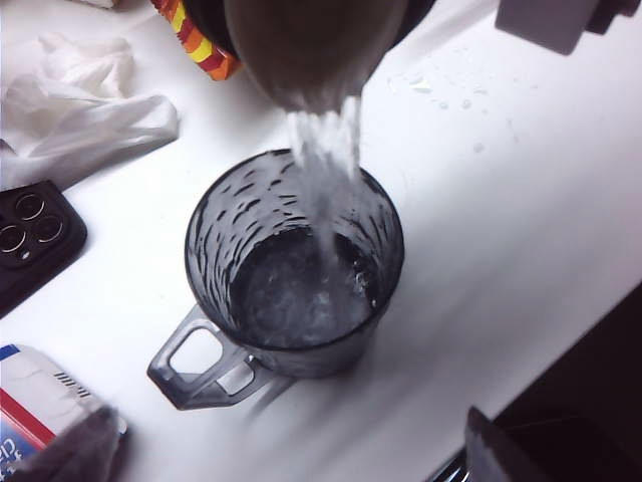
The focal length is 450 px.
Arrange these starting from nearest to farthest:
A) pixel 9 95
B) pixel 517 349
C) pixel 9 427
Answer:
pixel 9 427 < pixel 517 349 < pixel 9 95

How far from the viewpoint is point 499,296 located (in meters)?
0.250

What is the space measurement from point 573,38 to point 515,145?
188 millimetres

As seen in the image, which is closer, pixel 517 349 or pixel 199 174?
pixel 517 349

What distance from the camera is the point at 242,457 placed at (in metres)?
0.220

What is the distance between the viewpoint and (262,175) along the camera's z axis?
0.582 ft

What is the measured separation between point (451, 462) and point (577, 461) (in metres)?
0.061

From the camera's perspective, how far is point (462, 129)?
0.293 meters

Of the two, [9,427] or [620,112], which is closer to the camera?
[9,427]

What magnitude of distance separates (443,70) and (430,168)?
0.078 meters

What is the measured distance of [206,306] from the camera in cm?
15.3

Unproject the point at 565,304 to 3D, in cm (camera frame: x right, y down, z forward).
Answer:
(12.8, 3.4, 24.8)

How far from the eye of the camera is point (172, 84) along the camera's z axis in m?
0.308

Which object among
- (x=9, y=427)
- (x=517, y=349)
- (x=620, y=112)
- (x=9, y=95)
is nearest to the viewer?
(x=9, y=427)

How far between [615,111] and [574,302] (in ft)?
0.452

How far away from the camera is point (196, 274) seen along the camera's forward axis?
0.516 ft

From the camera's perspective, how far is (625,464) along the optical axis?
220 mm

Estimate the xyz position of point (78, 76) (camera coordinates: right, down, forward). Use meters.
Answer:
(-0.154, -0.101, 0.281)

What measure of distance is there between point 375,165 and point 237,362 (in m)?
0.155

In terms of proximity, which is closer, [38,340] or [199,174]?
[38,340]

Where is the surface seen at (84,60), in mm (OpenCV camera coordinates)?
(-157, -116, 293)

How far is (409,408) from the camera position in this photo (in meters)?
0.228

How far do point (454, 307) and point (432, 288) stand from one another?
1.5 cm
